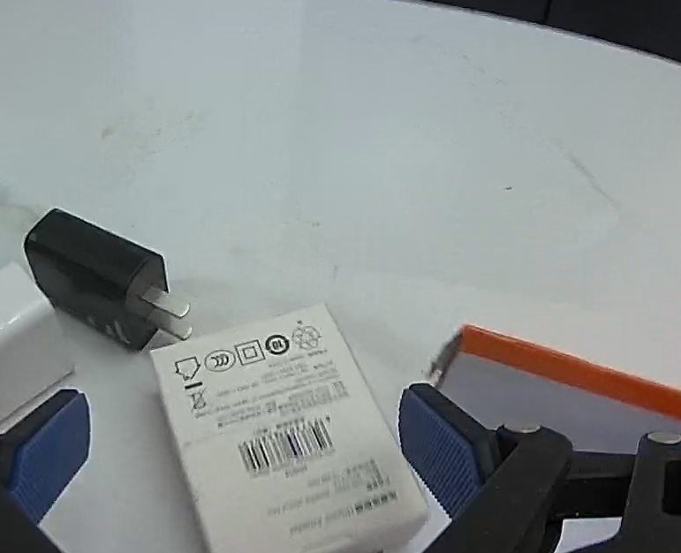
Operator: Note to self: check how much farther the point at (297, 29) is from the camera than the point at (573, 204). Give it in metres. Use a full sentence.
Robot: The camera's distance to the point at (297, 29) is greater than its distance to the point at (573, 204) by 0.067 metres.
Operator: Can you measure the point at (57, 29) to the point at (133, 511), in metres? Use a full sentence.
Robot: The point at (57, 29) and the point at (133, 511) are 0.269 metres apart.
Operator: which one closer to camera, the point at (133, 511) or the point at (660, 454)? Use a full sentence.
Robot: When the point at (133, 511) and the point at (660, 454) are compared by distance to the camera, the closer is the point at (660, 454).
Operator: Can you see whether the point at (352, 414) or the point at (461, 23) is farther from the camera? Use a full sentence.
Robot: Between the point at (352, 414) and the point at (461, 23), the one lying at greater depth is the point at (461, 23).
